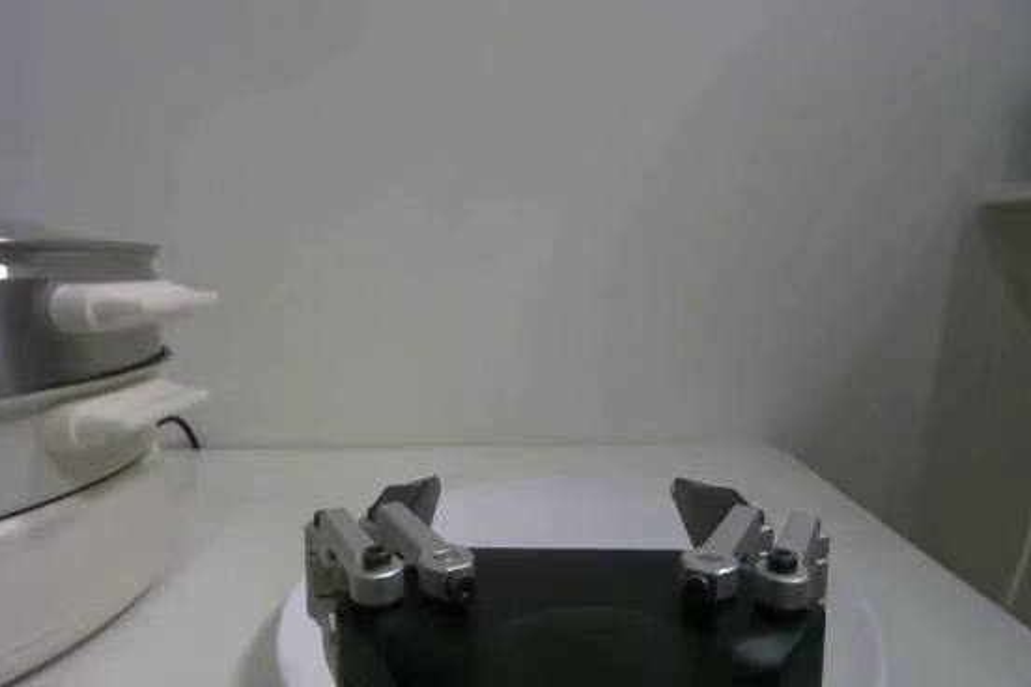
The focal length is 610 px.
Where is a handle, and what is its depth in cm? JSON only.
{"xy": [98, 307], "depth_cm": 30.4}
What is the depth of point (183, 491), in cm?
56.3
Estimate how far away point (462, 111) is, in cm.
64.1
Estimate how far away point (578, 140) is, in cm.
65.1
